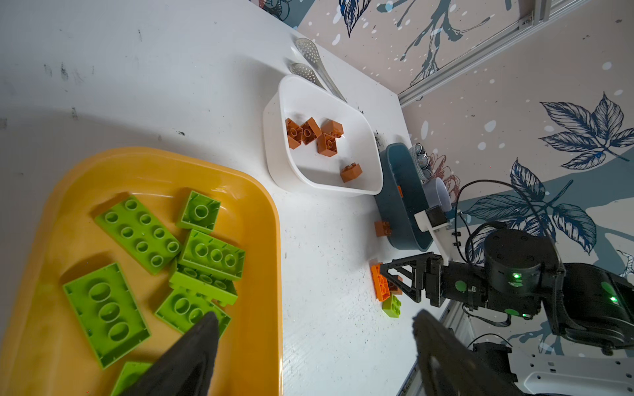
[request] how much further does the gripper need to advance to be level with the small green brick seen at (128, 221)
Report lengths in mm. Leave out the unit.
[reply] 103
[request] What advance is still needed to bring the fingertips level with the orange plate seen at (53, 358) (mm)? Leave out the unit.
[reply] 30
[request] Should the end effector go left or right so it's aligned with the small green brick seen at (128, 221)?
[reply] left
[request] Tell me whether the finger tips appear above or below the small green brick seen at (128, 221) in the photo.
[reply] below
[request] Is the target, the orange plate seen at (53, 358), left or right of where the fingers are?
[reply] left
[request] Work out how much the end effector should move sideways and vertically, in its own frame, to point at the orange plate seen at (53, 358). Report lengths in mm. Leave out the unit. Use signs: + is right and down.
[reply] -179, 76
